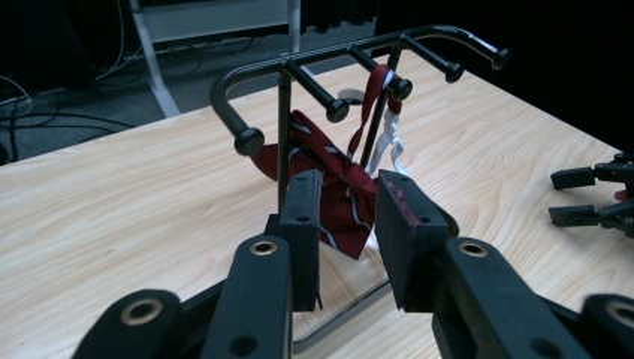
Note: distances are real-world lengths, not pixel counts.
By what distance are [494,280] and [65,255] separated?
0.355 metres

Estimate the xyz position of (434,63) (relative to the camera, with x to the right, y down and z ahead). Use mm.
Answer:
(73, -72, 201)

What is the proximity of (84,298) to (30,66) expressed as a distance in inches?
59.66

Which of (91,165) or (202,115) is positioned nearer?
(91,165)

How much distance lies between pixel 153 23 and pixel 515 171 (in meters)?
1.494

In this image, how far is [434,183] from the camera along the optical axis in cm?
39.0

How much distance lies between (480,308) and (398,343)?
0.238m

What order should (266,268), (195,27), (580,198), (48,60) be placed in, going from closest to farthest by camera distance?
1. (266,268)
2. (580,198)
3. (48,60)
4. (195,27)

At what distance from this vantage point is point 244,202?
0.349 m

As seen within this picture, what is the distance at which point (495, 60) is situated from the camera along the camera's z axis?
0.213 meters

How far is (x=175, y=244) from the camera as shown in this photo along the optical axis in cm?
30.8

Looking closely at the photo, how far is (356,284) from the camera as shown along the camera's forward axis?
28.4 cm

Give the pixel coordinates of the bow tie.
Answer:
(340, 186)

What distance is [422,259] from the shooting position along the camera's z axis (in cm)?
7.6

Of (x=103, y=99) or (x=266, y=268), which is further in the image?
(x=103, y=99)

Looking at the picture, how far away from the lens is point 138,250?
0.301 metres

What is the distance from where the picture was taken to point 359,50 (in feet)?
0.640

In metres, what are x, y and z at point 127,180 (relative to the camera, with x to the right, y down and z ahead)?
(-0.211, 0.000, 0.359)
